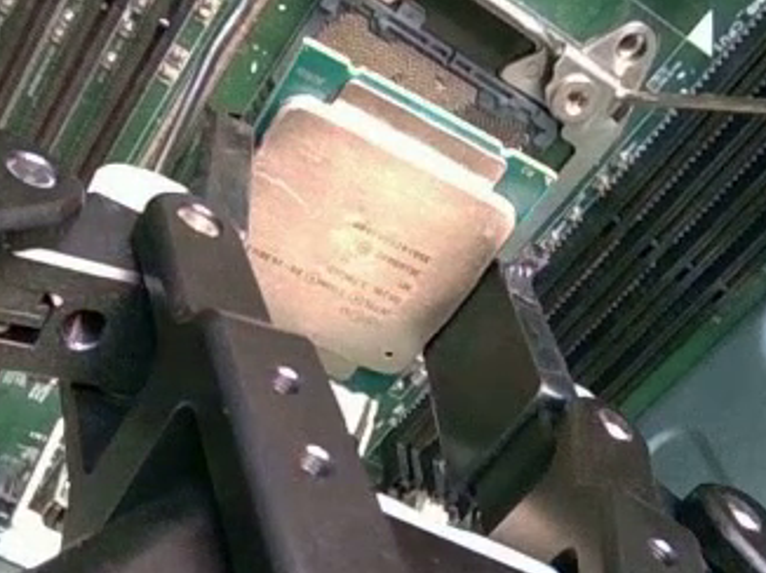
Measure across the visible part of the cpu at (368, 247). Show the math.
Real size ~ 3.9 cm
Edges: (249, 176), (459, 302)
Size in the image = sqrt((459 - 249)**2 + (302 - 176)**2) = 245 px
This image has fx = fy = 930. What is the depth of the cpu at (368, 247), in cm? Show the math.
Depth = focal length * real size / size in the image = 930 * 3.9 / 245 = 14.8 cm
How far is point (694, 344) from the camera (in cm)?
20.5
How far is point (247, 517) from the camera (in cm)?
7.0
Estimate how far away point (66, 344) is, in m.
0.11
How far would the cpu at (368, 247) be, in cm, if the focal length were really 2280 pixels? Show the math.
Depth = focal length * real size / size in the image = 2280 * 3.9 / 245 = 36.3 cm
